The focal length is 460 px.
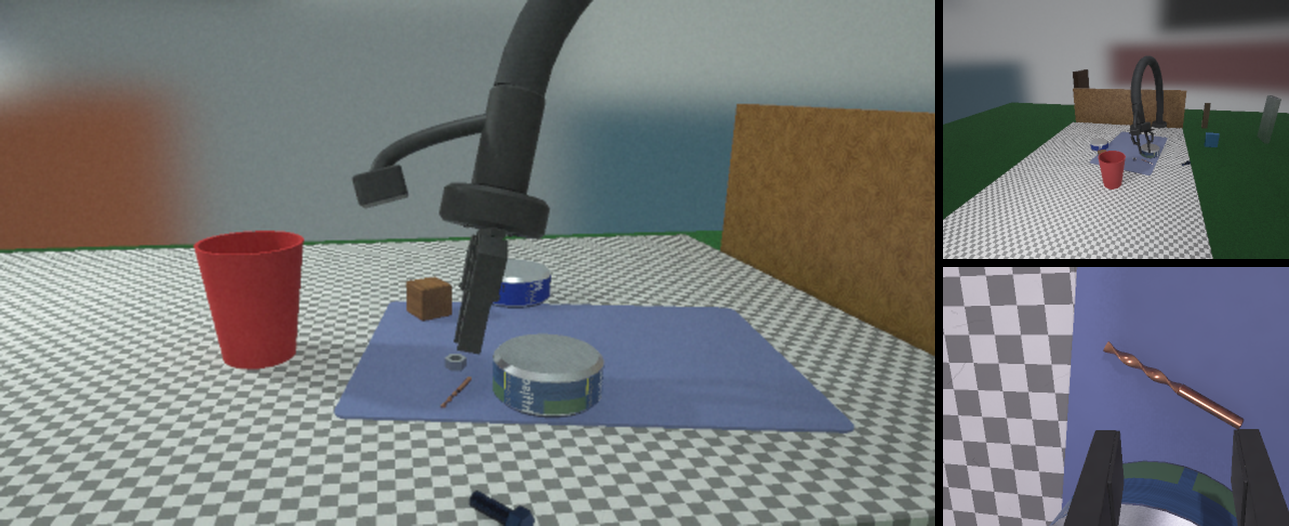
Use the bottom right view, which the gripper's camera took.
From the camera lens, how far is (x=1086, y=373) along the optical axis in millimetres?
167

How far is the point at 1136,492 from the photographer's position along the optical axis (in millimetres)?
147

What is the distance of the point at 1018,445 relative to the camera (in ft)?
0.629

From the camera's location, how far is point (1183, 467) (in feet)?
0.526
